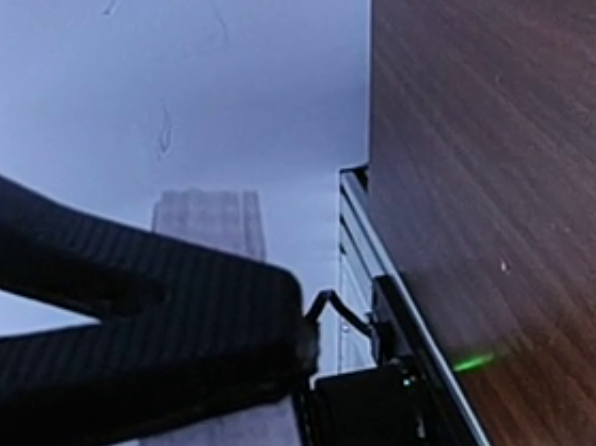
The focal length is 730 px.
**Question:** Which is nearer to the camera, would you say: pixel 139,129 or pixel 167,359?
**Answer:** pixel 167,359

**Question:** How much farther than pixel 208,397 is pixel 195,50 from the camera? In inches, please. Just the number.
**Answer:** 17.1

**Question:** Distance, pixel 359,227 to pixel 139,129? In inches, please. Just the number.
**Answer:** 7.2

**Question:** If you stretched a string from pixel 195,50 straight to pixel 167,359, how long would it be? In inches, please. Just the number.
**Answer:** 18.2

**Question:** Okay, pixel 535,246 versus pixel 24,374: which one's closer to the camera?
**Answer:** pixel 24,374

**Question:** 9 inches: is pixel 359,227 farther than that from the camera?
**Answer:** yes

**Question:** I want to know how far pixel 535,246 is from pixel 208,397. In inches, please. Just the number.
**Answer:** 9.1

